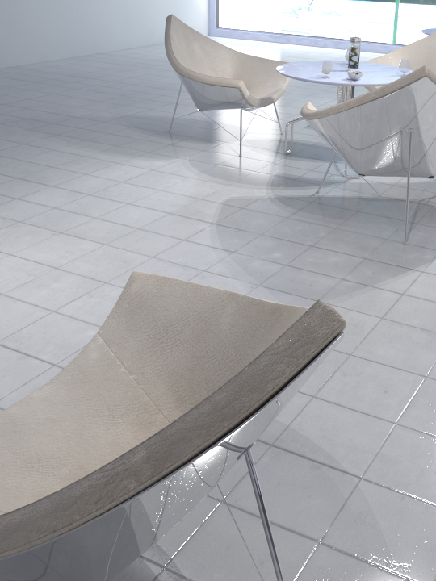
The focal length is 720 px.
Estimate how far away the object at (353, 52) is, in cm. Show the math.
Edge pixels: (354, 36), (351, 68)
Physical size ≈ 18.4 cm
Apparent size = √((354 - 351)² + (68 - 36)²) = 32 px
Depth = focal length · physical size / apparent size = 720 · 18.4 / 32 = 414.0 cm
